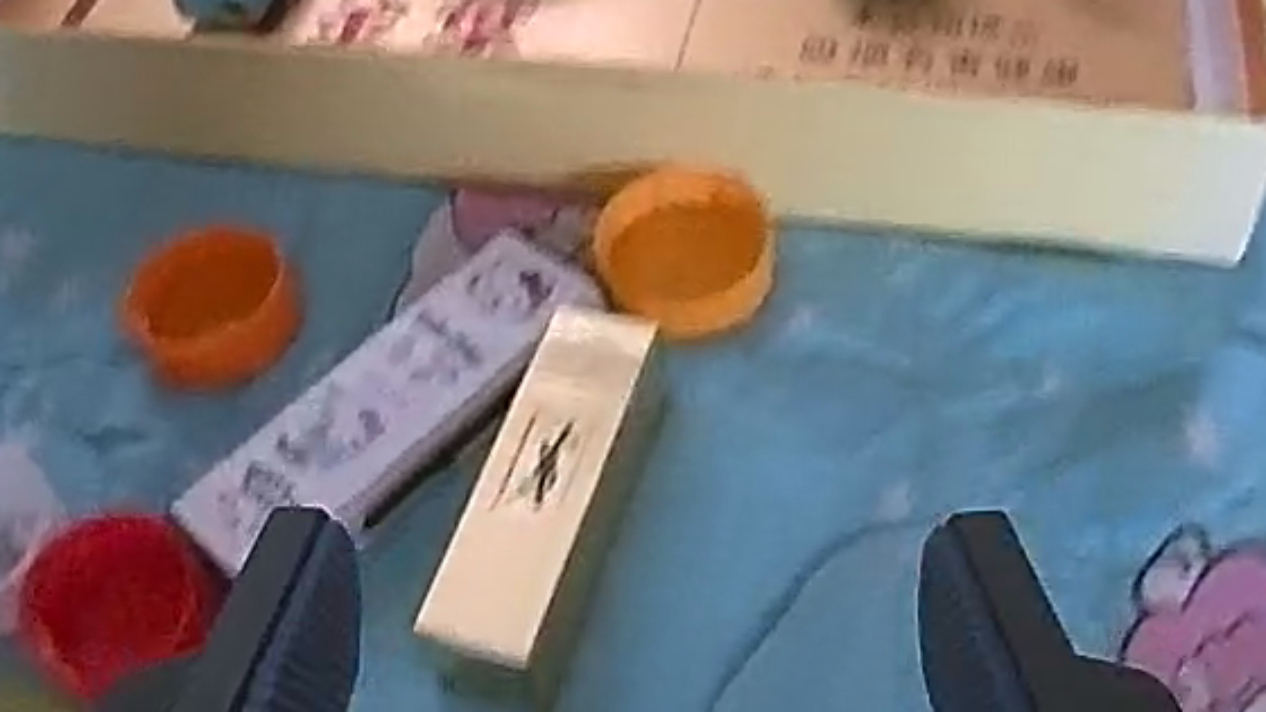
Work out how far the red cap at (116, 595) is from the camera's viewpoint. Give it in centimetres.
20.0 cm

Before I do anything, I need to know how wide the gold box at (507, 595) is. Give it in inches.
0.8 in

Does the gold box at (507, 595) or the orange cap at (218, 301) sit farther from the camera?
the orange cap

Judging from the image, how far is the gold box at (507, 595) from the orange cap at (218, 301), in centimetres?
9.0 cm

